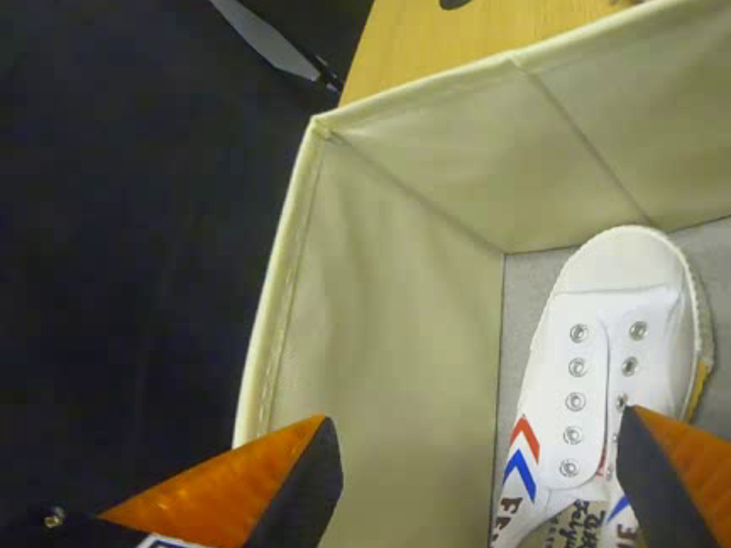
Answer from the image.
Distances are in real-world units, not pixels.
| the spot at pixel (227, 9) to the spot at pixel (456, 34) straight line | 52.2 cm |
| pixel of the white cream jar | white cream jar not found |
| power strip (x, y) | not in this picture |
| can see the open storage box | yes |
